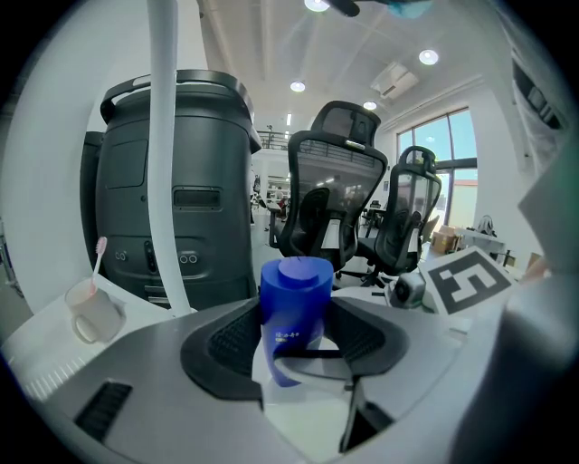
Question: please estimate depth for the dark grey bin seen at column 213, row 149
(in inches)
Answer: 11.4 inches.

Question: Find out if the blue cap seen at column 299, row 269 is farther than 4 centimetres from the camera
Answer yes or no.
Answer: Yes.

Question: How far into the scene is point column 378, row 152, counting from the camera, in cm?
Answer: 53.7 centimetres.

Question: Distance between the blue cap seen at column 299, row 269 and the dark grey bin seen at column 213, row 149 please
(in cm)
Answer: 37.4 centimetres.

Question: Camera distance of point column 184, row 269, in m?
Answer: 0.313 metres.

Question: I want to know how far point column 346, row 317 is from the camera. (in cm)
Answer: 6.7 centimetres.

